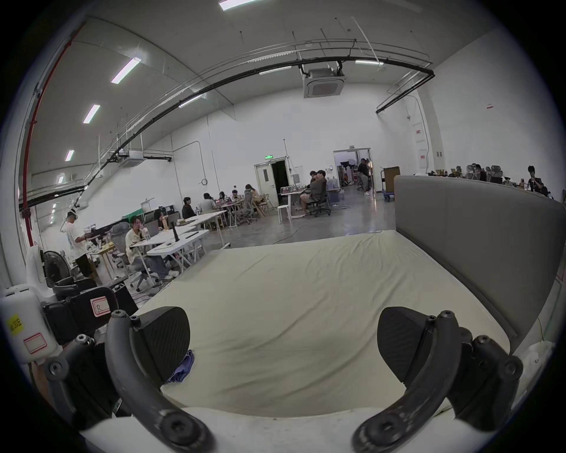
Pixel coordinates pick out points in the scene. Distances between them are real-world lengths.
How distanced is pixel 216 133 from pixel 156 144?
4302mm

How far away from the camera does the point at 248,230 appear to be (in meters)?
4.554

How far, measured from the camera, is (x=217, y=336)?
609mm

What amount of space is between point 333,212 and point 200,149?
6980 millimetres

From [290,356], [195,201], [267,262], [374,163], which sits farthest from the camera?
[195,201]

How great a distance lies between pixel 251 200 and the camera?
16.911ft

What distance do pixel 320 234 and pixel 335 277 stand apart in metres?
2.327

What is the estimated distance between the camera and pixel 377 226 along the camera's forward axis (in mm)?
3050

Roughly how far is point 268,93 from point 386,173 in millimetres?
5980

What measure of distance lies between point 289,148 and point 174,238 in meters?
6.380

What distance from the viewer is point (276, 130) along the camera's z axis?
6.554m

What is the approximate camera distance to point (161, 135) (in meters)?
6.707

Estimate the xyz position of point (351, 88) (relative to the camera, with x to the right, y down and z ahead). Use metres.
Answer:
(3.103, -6.228, 5.476)

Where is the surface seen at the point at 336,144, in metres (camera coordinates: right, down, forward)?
(2.305, -3.522, 6.396)

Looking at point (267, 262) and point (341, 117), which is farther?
point (341, 117)

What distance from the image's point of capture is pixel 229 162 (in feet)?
23.611

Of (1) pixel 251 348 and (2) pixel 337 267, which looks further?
(2) pixel 337 267

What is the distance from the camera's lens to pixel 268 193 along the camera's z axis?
741.1cm

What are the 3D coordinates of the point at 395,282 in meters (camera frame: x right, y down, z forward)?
(0.589, 0.293, 0.722)

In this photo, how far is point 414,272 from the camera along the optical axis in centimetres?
74.1

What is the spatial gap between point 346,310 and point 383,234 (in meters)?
0.987

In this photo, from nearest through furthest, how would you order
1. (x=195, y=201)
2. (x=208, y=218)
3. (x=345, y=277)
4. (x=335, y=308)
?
(x=335, y=308) < (x=345, y=277) < (x=208, y=218) < (x=195, y=201)

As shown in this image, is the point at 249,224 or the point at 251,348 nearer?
the point at 251,348
